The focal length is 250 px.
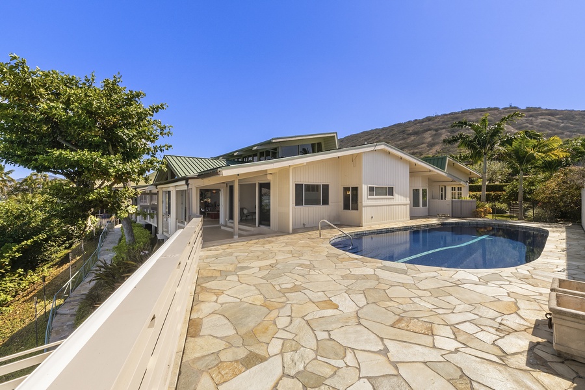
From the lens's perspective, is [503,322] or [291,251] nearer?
[503,322]

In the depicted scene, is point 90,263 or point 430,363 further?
point 90,263

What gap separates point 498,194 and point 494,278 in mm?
20520

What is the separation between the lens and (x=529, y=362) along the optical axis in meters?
2.65

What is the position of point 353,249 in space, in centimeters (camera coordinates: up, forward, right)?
(-198, 914, 222)

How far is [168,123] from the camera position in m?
12.8

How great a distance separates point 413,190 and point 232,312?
1761cm

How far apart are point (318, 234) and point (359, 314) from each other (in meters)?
6.91

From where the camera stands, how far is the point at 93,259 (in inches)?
679

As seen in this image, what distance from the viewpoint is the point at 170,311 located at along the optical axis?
82.9 inches

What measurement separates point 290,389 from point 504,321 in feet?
10.4

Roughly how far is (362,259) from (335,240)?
3.14 metres

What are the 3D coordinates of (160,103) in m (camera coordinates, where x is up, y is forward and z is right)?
(4.54, 12.34, -6.53)

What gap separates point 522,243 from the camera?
426 inches

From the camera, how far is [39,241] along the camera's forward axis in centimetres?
1487

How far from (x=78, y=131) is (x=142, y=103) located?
3213 mm

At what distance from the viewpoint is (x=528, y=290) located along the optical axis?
4.50 m

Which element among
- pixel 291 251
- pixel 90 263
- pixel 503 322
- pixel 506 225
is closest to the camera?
pixel 503 322

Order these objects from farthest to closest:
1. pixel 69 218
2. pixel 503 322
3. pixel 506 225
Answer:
1. pixel 506 225
2. pixel 69 218
3. pixel 503 322

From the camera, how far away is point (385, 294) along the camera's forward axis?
14.4 feet

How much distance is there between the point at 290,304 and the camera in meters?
4.04

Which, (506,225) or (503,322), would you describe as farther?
(506,225)

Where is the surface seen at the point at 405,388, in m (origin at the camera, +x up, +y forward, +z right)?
(-1.80, 2.32, 1.05)
